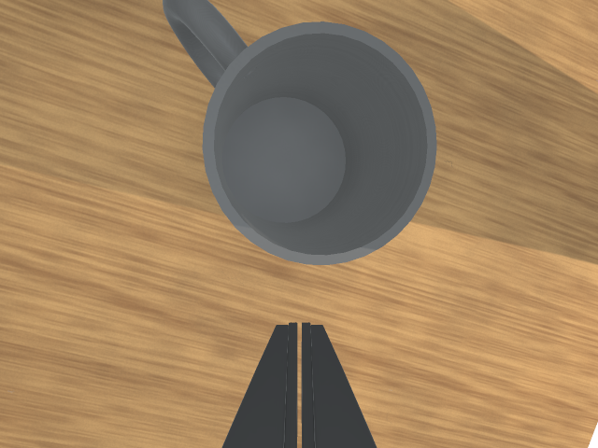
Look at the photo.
1. Can you tell me which is farther away, the spot at (x=22, y=338) or the spot at (x=455, y=241)?
The spot at (x=455, y=241).
2. Can you tell me which is farther away, the spot at (x=393, y=231) or the mug at (x=309, y=134)?
The mug at (x=309, y=134).
3. depth of the spot at (x=174, y=105)
I need it in cm.
Approx. 18.7 cm.
4. the depth at the spot at (x=127, y=388), in cm?
Approx. 19.8 cm.
5. Estimate the real-world distance between the spot at (x=174, y=105) and the mug at (x=309, y=134). I need it in cm.
Approx. 6.6 cm.
6. How far into the scene is the spot at (x=83, y=430), counting from the camera, in cm?
Approx. 19.7 cm.
7. how far the spot at (x=83, y=430) from the spot at (x=455, y=241)
I need it in cm.
Approx. 21.6 cm.
8. distance from camera to the spot at (x=270, y=153), in cm?
Approx. 19.3 cm.
